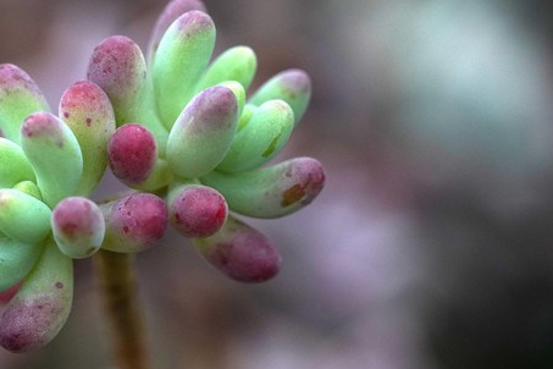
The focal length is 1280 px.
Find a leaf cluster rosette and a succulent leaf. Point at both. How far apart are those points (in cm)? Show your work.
Leaf cluster rosette: at (144, 149), depth ≈ 15.2 cm
Succulent leaf: at (270, 187), depth ≈ 16.1 cm
Gap in the image plane ≈ 1.6 cm
Depth gap = 16.1 − 15.2 = 0.9 cm
Straight-line distance = √(gap in the image plane² + depth gap²) = √(1.6² + 0.9²) = 1.8 cm
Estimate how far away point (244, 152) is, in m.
0.16
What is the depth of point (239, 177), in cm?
16.5
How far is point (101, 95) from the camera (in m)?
0.15
